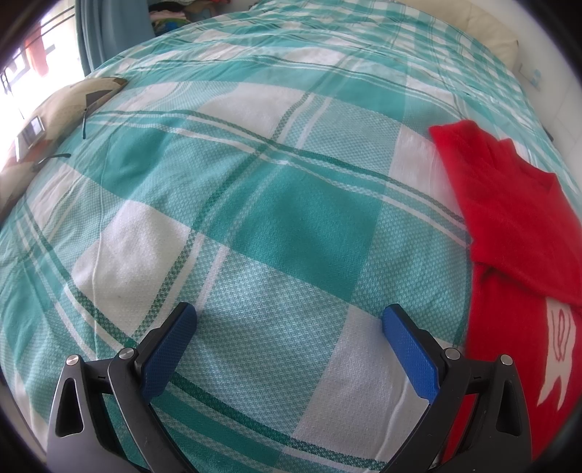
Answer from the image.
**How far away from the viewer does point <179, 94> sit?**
0.190 m

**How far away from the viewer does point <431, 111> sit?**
0.172 m

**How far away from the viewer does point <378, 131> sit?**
0.159 m

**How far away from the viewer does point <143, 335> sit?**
0.089 m

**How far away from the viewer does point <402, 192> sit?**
0.133 m

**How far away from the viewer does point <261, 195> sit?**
0.125 m

